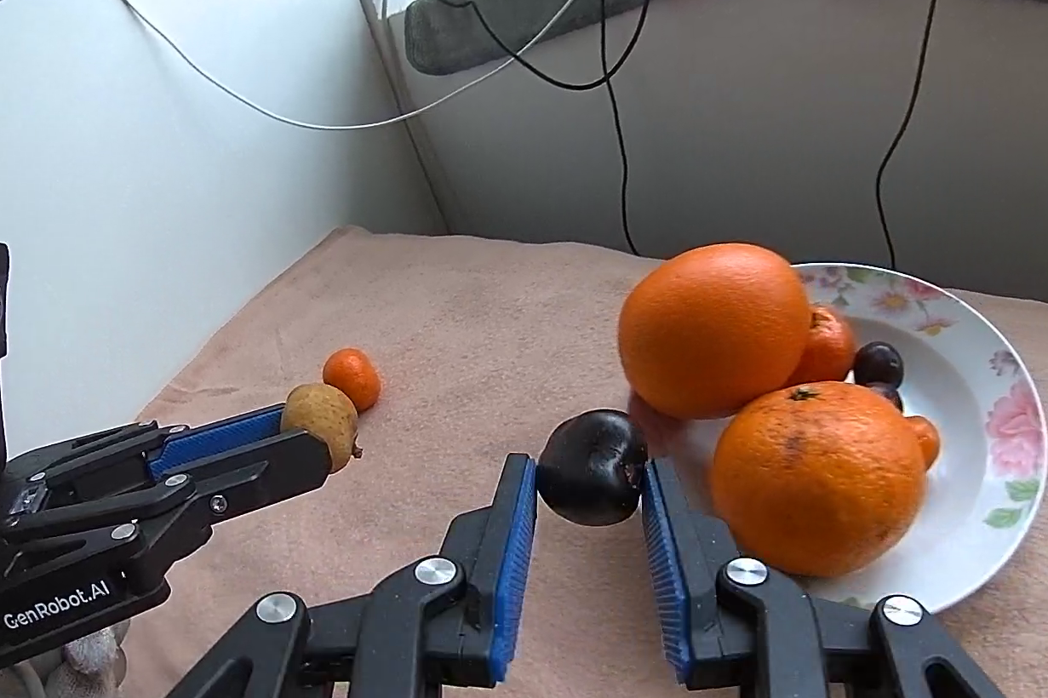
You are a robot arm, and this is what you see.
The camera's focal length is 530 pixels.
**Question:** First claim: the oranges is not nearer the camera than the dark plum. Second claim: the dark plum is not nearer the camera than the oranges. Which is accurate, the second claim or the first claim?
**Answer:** the first claim

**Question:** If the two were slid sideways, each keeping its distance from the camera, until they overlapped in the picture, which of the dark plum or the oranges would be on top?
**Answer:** the dark plum

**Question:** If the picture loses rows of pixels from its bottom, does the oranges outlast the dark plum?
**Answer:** yes

